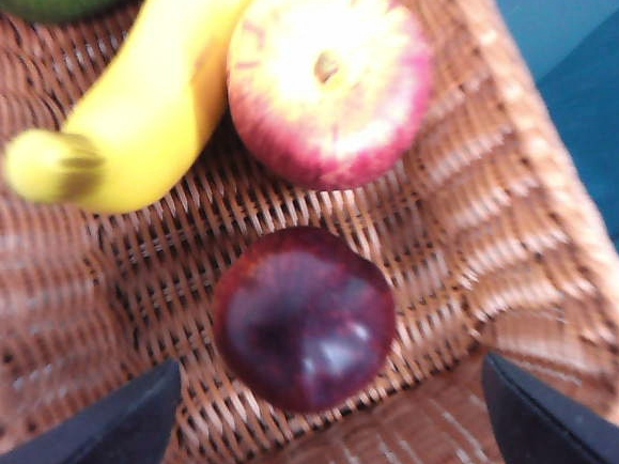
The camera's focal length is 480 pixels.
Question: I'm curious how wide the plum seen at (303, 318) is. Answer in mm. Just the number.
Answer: 56

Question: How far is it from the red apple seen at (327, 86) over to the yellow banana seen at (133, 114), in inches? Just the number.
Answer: 2.3

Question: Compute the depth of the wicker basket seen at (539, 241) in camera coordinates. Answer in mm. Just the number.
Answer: 169

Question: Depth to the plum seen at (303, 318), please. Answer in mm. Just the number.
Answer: 137

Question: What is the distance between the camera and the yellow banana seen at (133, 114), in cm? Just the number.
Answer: 14.4

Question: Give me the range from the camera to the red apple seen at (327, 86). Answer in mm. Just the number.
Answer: 148

